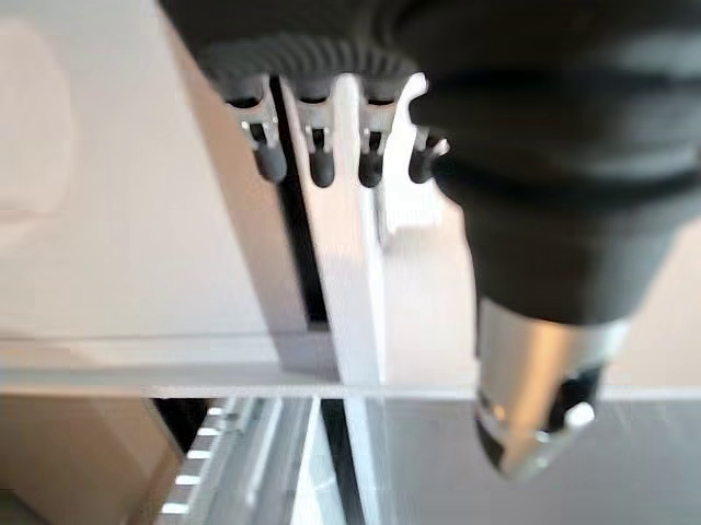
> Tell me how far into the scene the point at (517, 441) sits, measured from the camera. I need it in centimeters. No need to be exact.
~8 cm
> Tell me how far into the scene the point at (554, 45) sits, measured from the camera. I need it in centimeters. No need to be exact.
~4 cm
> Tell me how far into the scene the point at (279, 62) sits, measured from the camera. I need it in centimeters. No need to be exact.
~7 cm
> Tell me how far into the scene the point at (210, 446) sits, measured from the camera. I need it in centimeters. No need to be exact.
~39 cm
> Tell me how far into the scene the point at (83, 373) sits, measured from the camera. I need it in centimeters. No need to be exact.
~39 cm
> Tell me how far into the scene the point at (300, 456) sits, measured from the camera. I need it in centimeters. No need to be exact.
~36 cm
